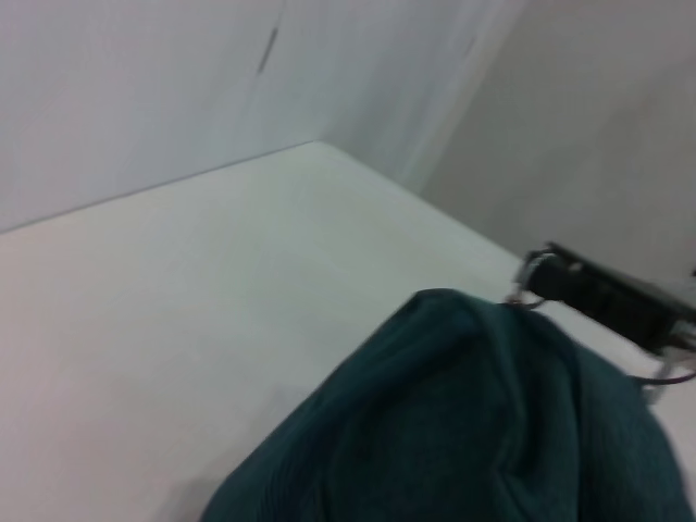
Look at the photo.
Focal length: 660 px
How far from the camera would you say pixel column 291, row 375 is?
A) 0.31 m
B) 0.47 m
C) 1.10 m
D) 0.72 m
B
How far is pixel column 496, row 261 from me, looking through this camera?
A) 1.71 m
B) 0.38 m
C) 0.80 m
C
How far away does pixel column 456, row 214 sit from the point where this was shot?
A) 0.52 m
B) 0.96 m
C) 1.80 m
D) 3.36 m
C
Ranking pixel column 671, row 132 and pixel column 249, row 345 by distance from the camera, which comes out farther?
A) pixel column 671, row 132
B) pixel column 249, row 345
A
